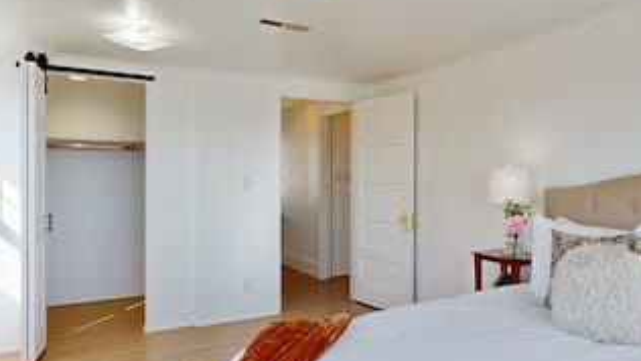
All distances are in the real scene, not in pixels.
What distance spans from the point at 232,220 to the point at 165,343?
1.22 meters

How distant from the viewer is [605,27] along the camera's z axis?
3103mm

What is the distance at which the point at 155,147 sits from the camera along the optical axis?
15.8 ft

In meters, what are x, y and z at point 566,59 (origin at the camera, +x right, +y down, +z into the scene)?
(1.64, -0.80, 3.37)

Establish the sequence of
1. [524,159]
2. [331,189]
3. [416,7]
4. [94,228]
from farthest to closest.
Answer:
[331,189]
[94,228]
[524,159]
[416,7]

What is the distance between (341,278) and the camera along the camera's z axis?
6991 mm

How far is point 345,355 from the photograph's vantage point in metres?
1.87

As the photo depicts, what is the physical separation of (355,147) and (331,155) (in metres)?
1.82

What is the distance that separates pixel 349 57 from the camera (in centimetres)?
438

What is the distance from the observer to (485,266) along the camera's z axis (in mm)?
4123

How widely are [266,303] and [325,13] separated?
3019 mm

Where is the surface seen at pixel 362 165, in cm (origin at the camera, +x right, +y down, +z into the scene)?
(45, -16, 542)

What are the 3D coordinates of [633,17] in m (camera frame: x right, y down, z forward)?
(1.84, -0.96, 2.93)

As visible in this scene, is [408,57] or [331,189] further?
[331,189]

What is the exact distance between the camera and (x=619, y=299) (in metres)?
1.96

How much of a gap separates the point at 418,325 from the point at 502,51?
99.5 inches

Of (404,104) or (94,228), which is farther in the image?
(94,228)

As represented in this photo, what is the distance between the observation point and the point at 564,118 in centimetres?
338

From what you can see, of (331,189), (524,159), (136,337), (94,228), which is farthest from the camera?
(331,189)

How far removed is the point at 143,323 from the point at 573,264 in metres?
3.95

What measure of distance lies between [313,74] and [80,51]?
6.42ft

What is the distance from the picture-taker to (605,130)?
3.11 m

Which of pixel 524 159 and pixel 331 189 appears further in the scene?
pixel 331 189
